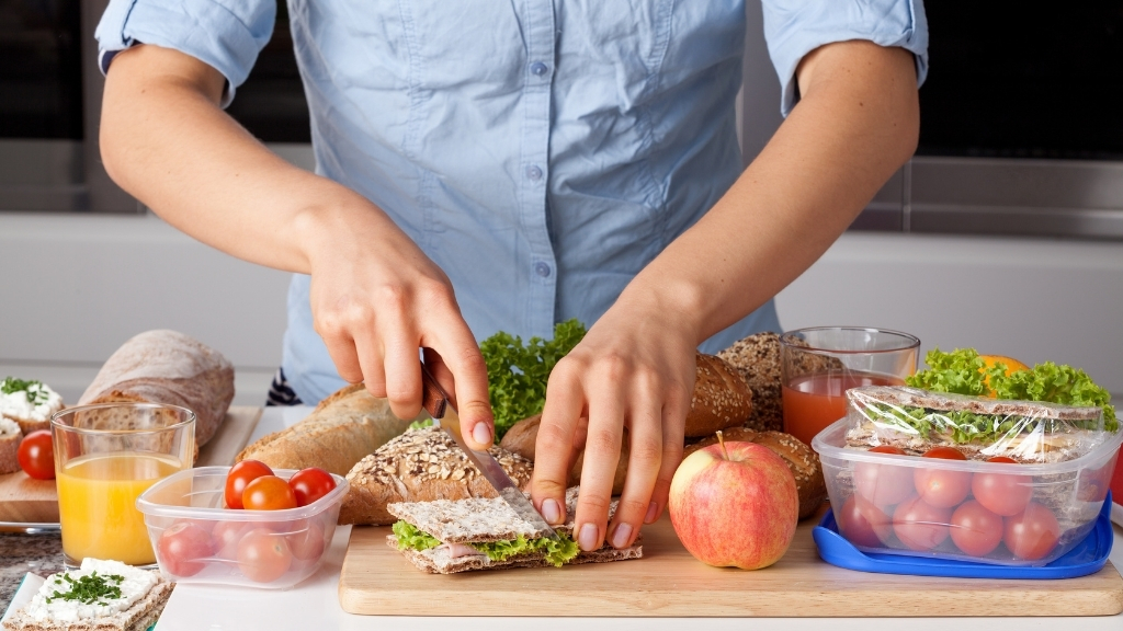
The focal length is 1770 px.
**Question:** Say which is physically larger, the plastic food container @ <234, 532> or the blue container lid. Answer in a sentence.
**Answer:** The blue container lid comes out bigger.

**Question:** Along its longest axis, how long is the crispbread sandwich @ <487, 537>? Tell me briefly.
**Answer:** Around 0.15 meters, longest side.

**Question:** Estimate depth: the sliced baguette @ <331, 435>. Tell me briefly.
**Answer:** Somewhere near 1.23 meters.

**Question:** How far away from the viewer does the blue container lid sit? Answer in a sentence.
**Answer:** The blue container lid sits about 1.03 meters away.

